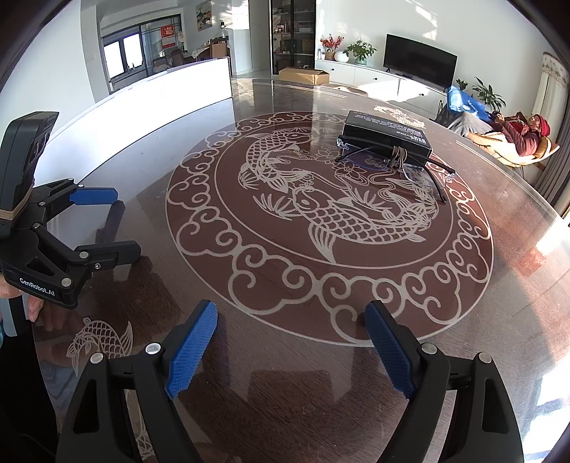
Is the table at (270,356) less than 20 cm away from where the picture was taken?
yes
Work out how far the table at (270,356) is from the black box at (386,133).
That's roughly 24 cm.
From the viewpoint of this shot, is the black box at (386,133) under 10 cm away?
no
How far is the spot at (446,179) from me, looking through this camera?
Roughly 21 cm.
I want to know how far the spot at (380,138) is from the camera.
Around 21 cm.
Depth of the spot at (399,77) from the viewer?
Around 175 cm.
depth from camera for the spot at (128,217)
18 cm, roughly.
